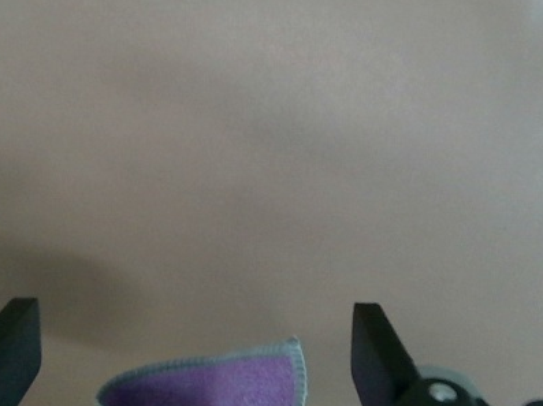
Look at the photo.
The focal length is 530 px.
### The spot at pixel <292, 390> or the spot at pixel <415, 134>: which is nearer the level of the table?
the spot at pixel <415, 134>

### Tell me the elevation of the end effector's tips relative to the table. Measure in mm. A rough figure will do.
293 mm

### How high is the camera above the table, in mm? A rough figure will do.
431 mm

